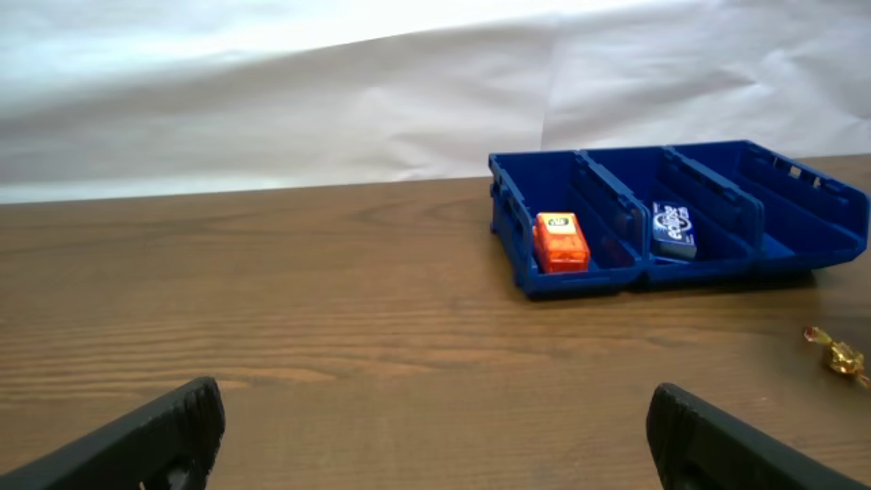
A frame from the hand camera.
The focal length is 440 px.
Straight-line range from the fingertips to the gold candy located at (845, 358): 364 millimetres.
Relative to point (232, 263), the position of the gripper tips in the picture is lower.
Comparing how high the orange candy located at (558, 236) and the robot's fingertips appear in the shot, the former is higher.
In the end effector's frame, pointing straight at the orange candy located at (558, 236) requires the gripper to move down.
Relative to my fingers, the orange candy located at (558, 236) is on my right.
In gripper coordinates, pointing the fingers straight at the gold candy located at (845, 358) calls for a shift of 283 millimetres to the right and 133 millimetres down.
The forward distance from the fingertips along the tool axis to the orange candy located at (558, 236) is 290 millimetres.
